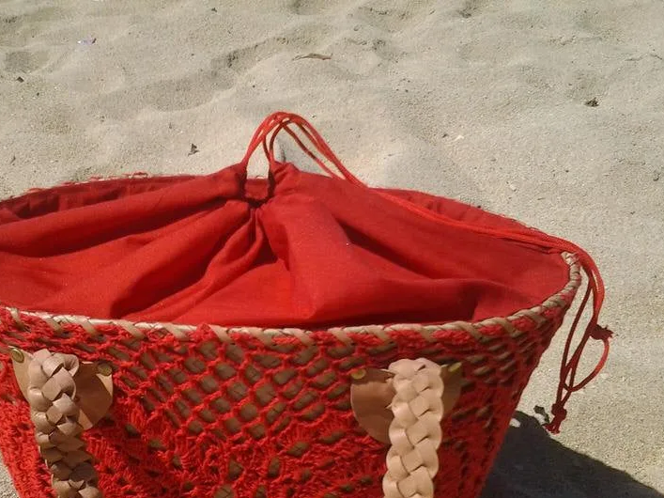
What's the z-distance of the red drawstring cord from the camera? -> about 34.9 inches
